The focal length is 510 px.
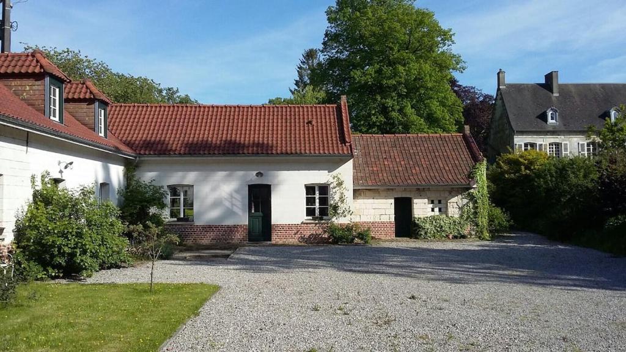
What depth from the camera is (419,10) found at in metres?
31.6

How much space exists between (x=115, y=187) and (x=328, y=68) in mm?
18683

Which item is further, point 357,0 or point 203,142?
point 357,0

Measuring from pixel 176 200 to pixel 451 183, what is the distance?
10.9 meters

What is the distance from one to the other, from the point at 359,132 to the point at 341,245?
42.2 feet

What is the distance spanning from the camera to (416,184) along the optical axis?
2088 cm

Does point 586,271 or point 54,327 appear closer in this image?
point 54,327

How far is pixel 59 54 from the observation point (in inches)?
1294

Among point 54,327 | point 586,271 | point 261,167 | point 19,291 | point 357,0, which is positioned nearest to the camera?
point 54,327

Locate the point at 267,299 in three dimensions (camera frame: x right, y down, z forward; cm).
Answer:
(-83, 225, 937)

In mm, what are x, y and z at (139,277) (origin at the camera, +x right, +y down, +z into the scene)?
(-3966, 2315, 11781)

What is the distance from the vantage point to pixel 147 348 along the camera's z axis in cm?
616

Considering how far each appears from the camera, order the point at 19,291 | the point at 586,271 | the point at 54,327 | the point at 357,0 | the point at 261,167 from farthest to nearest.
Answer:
the point at 357,0
the point at 261,167
the point at 586,271
the point at 19,291
the point at 54,327

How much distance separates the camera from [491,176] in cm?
3048

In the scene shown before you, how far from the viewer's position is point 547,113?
4031 cm

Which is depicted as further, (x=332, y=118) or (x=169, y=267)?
(x=332, y=118)

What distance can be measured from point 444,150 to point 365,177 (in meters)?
4.42

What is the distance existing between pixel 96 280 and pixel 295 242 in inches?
364

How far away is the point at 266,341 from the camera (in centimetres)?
669

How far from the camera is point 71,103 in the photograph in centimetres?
1711

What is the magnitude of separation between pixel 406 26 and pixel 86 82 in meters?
19.4

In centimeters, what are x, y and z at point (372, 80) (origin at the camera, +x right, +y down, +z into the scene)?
(342, -546, 2955)

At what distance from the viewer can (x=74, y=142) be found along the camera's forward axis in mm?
13398
